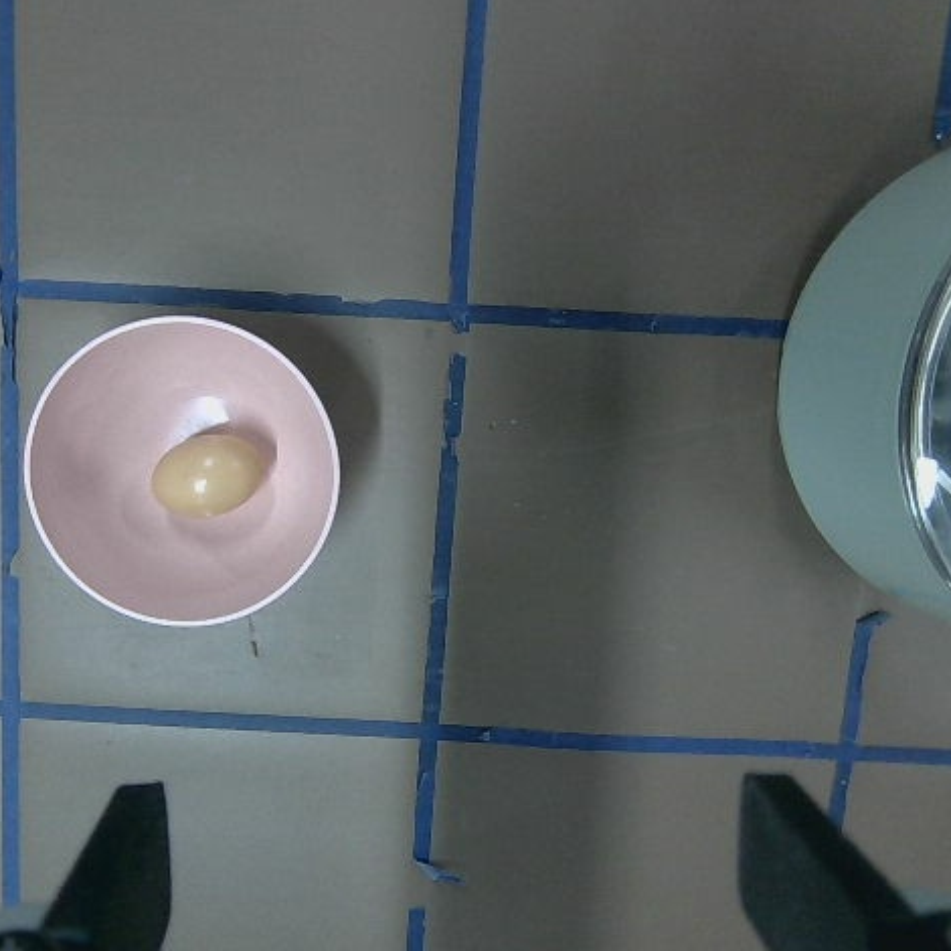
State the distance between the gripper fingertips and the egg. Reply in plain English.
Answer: The distance separating the egg from the fingertips is 32.3 cm.
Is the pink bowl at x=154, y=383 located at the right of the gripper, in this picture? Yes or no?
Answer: No
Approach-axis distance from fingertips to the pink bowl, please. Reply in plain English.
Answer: Projected onto the approach axis, the distance from the fingertips to the pink bowl comes to 33.0 cm.
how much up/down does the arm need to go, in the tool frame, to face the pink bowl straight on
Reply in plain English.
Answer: In the tool frame, the up-or-down offset from the tool line to the pink bowl is 6.4 cm up.
